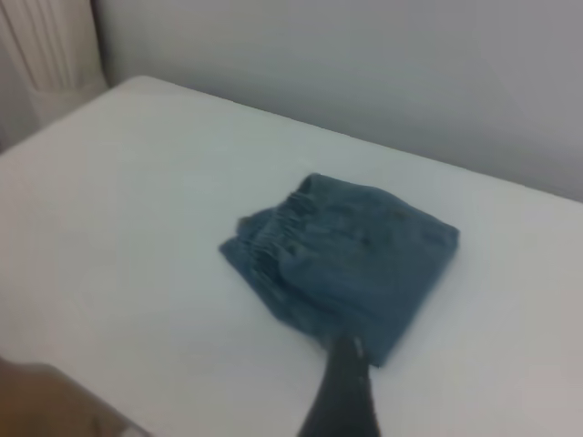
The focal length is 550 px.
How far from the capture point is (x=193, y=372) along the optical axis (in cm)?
60.6

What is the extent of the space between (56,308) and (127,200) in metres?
0.204

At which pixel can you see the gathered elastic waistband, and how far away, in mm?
[278,228], 654 mm

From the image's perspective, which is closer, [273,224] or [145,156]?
[273,224]

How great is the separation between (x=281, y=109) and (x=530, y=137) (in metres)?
0.463

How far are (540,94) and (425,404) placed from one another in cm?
49.9

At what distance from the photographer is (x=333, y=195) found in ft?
2.445

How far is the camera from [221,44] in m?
1.078

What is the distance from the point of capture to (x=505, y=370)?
0.594m

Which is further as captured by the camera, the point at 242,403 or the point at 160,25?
the point at 160,25

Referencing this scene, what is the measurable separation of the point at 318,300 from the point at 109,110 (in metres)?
0.625

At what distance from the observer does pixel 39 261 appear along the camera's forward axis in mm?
743

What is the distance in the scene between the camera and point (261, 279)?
0.636 meters

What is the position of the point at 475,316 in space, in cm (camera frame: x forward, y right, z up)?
(64.8, 21.9, -10.8)

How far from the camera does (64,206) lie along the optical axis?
2.711 ft

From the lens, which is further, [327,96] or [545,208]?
[327,96]

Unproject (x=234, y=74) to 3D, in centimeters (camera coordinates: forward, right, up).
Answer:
(110.9, -10.4, 29.8)

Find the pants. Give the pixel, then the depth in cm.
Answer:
[351,264], 65.0 cm

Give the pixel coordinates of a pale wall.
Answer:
[364,65]

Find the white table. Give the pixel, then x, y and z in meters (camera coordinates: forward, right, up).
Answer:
[137, 209], at (0.811, -0.219, 0.020)

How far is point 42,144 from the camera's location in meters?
0.955
